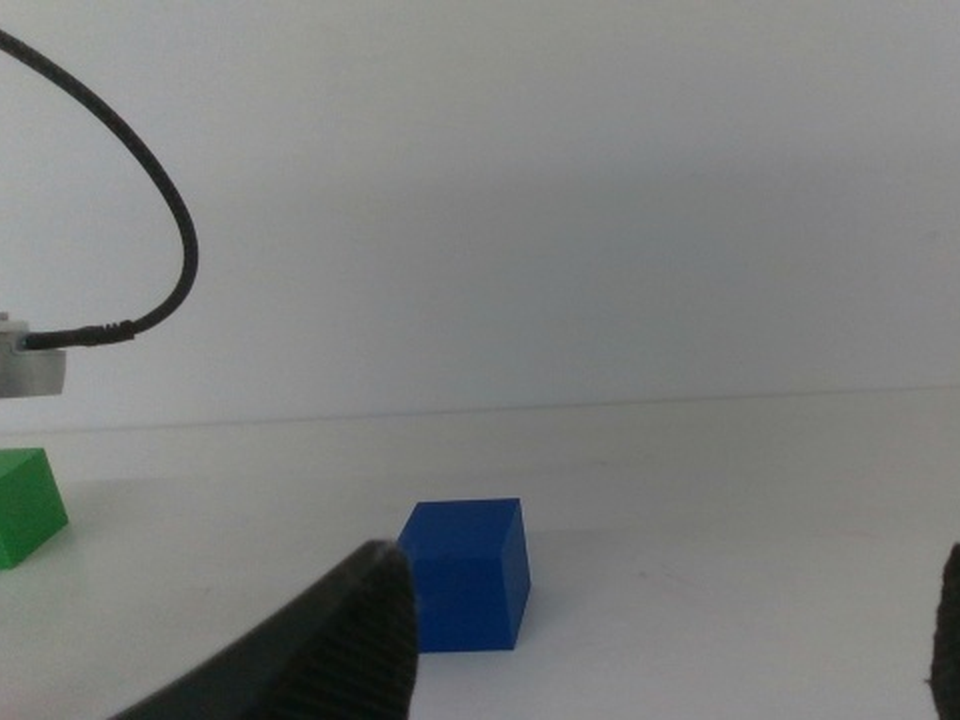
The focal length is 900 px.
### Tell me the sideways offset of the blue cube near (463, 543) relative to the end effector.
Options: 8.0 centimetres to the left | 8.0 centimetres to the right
8.0 centimetres to the left

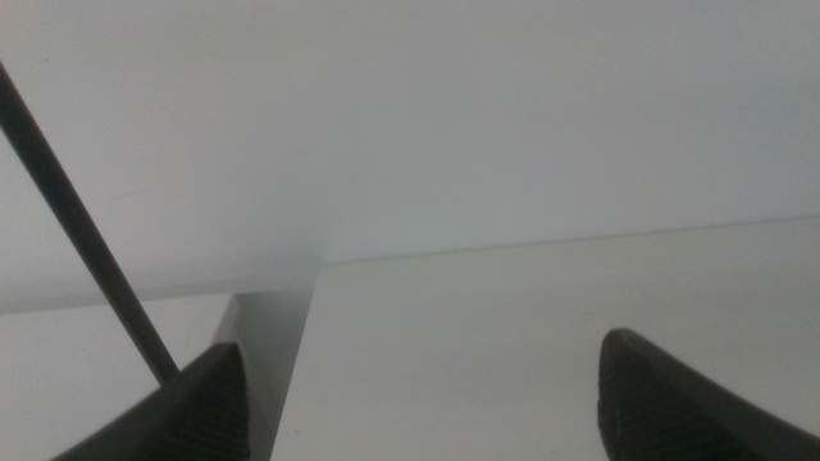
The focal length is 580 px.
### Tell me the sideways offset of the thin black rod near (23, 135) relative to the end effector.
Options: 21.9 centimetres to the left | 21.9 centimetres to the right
21.9 centimetres to the left

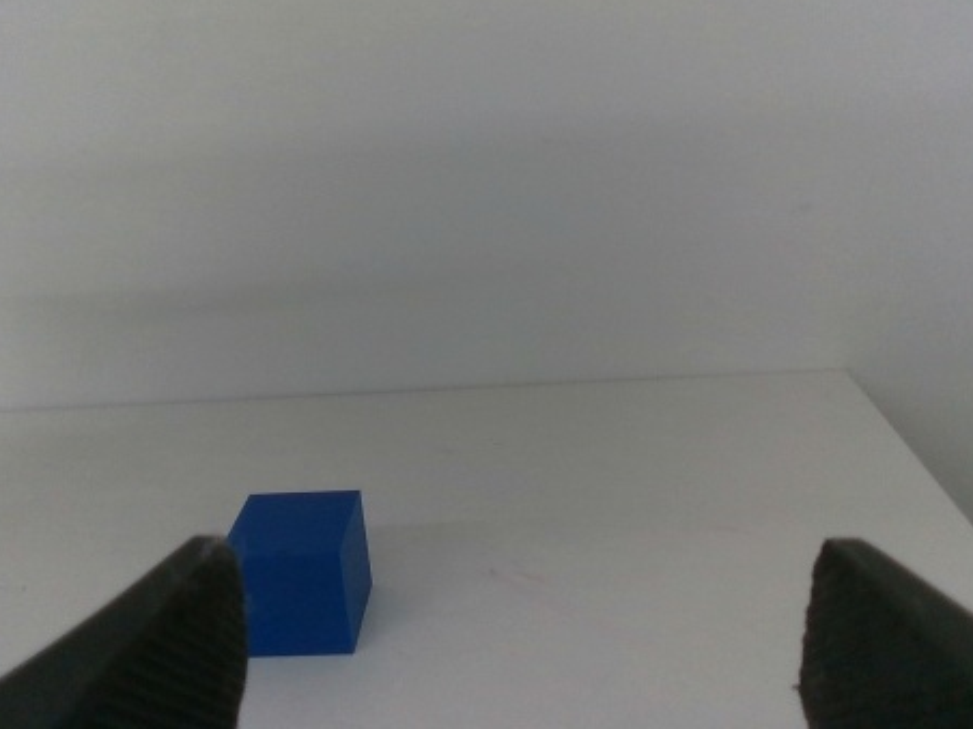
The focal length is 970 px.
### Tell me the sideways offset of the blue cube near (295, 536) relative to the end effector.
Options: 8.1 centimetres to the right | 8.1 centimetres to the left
8.1 centimetres to the left

